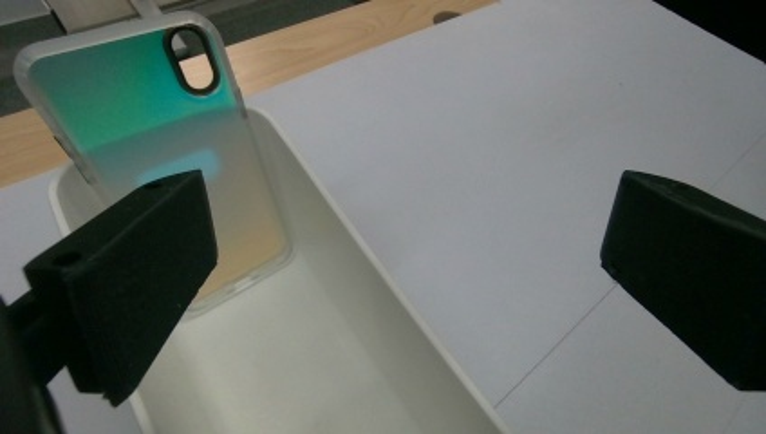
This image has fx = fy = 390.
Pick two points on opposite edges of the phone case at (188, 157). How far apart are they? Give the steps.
True size ≈ 14.8 cm
Endpoints: (96, 29), (269, 269)
Size in pixels = √((269 − 96)² + (269 − 29)²) = 296 px
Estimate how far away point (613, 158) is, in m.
0.342
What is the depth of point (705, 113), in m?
0.393
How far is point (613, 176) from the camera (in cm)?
33.1
